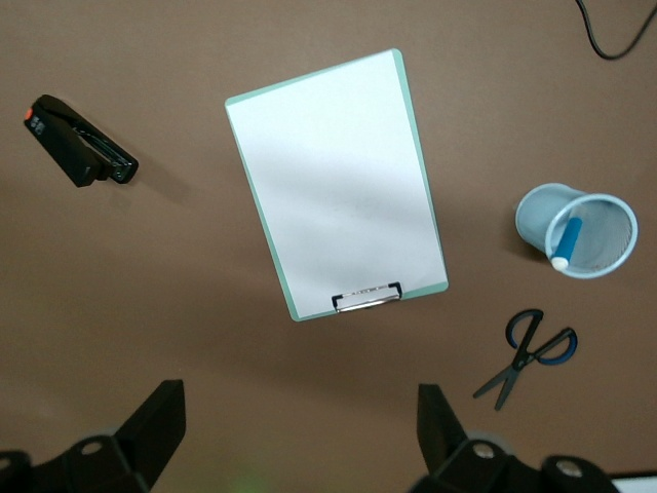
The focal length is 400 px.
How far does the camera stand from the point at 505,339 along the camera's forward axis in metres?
0.55

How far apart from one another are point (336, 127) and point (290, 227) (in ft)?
0.46

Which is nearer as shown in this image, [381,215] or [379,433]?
[381,215]

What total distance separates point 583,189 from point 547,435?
1.192ft

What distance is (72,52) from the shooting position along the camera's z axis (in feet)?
1.62

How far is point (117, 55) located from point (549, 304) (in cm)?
64.3

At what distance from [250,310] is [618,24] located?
0.56 m

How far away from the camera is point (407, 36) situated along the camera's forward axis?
18.02 inches

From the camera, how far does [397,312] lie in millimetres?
551

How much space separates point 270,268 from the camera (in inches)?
21.66

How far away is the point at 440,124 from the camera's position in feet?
1.58

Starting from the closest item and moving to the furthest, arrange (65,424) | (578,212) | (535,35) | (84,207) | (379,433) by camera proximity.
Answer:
(535,35)
(578,212)
(84,207)
(379,433)
(65,424)

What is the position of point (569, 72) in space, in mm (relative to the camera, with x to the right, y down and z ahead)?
(274, -202, 452)

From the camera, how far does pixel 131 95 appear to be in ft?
1.65

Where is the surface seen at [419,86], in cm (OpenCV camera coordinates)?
(10.5, -19.2, 47.1)

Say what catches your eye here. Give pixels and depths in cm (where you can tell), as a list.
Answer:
- black stapler [77, 153]: 44.4 cm
- blue marker [566, 242]: 42.3 cm
- clipboard [337, 184]: 50.9 cm
- pale blue mesh cup [594, 221]

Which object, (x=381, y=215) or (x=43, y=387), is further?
(x=43, y=387)

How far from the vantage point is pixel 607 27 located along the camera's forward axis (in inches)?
17.20
